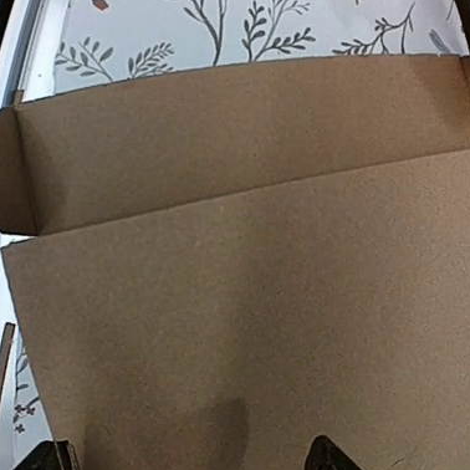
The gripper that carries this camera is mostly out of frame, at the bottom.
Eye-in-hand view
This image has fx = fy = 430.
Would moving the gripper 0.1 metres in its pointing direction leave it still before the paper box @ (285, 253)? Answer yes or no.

no

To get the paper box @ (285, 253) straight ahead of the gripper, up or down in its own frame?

up

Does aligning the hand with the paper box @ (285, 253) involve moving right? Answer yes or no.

yes

